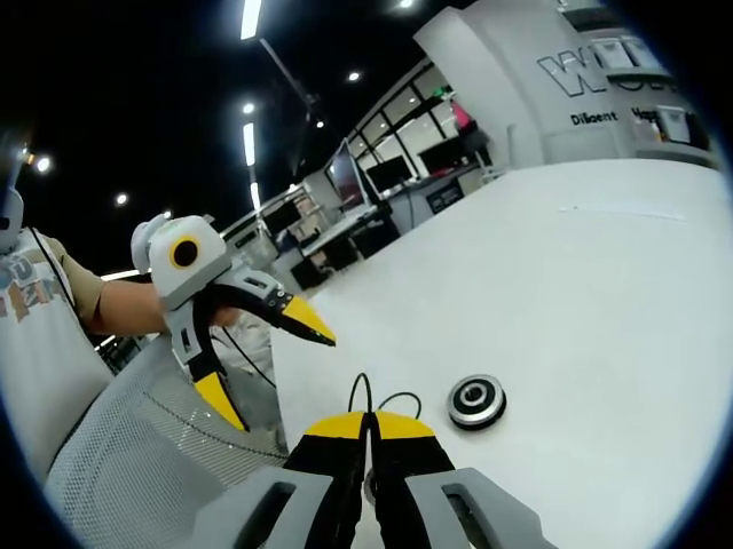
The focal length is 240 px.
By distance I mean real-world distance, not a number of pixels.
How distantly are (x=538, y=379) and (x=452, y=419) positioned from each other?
74 millimetres

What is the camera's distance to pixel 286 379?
1.067 ft

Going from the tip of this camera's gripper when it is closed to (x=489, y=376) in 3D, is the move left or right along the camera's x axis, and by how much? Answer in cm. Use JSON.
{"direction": "right", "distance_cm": 8.4}

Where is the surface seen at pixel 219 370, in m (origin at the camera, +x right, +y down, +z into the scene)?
(-0.110, 0.059, 0.146)

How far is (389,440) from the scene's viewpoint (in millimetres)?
76

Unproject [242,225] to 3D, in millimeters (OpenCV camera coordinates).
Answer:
(-2385, -1212, 3975)

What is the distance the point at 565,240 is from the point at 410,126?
133.87 inches

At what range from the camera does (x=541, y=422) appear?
4.48 inches

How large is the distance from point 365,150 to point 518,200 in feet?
12.860

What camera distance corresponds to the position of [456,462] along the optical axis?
0.125 meters

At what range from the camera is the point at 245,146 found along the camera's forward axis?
7.386ft

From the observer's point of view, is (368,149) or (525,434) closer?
(525,434)

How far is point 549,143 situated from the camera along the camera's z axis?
733mm

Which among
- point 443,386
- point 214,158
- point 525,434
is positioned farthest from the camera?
point 214,158

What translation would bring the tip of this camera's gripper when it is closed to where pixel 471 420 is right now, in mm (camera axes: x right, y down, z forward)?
(64, 25, 8)

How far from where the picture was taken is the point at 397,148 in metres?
3.243

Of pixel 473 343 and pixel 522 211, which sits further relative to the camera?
pixel 522 211

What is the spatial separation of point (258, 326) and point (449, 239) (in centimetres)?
88.0

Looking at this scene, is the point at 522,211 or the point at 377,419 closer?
the point at 377,419

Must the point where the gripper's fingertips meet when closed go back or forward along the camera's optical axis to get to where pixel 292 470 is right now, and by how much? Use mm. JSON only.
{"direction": "back", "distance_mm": 74}

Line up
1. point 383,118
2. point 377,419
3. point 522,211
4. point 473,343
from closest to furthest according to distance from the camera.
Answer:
point 377,419 → point 473,343 → point 522,211 → point 383,118

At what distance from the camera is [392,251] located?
2.052 feet

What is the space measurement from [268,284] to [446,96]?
3.170 m

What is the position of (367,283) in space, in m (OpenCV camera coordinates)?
(-0.005, -0.015, 0.511)

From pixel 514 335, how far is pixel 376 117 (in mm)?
4001

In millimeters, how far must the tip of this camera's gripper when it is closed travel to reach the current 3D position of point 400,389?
98

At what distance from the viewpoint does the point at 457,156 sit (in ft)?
7.106
